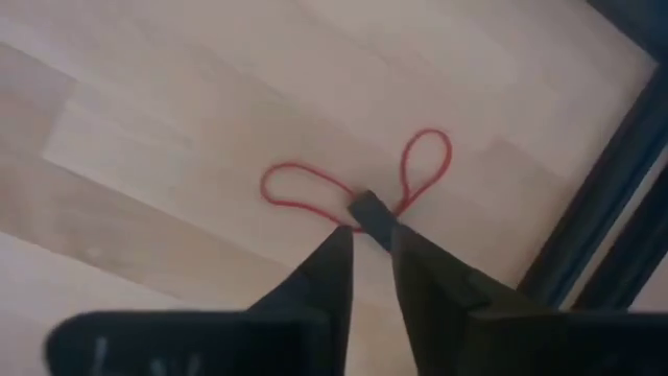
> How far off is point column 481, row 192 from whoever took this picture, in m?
Approximately 0.228 metres.
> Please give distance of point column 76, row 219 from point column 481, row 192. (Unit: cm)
Roughly 24.7 centimetres.
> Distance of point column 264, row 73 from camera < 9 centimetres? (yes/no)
no
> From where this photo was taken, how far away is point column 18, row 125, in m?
The camera is 0.175 metres from point column 18, row 125.
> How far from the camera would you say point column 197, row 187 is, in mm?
Its depth is about 196 millimetres.
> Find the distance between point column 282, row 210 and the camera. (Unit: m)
Point column 282, row 210 sits about 0.207 metres away.
